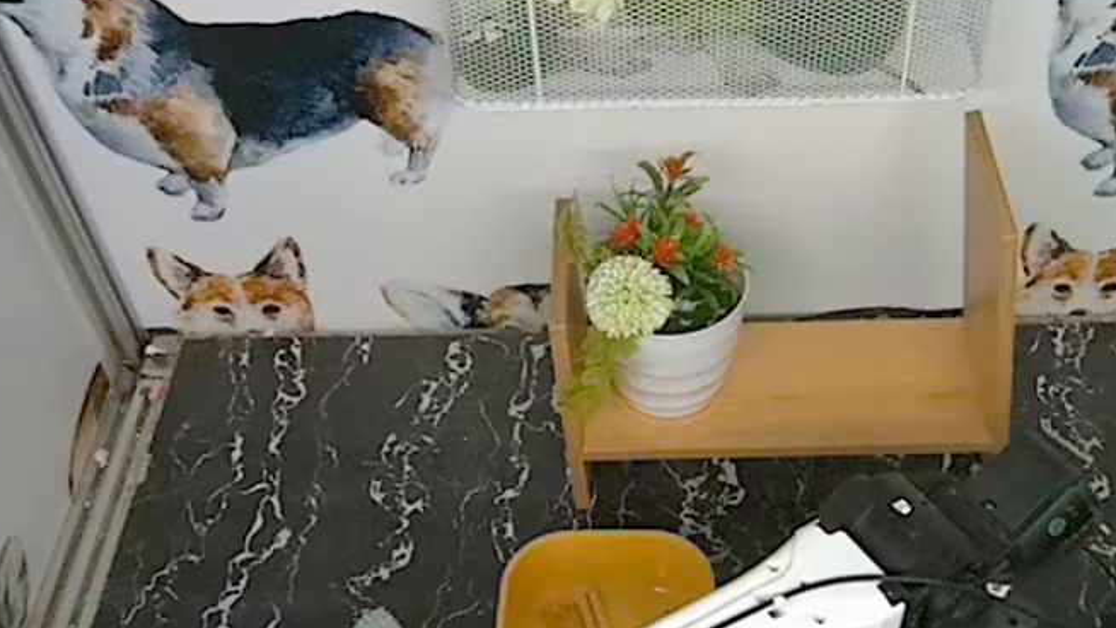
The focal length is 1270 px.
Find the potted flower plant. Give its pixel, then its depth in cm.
(664, 282), 96.0 cm
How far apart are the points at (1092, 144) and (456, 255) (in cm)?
58.6
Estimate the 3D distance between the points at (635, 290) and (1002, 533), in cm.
37.8
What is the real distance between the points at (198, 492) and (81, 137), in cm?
32.0
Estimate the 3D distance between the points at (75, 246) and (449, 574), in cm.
46.0
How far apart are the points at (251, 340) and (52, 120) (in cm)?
26.8
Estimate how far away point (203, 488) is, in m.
1.129
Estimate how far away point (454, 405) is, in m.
1.193
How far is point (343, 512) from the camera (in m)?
1.114
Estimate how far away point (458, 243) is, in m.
1.195
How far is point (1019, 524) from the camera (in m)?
0.664
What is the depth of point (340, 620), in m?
1.037
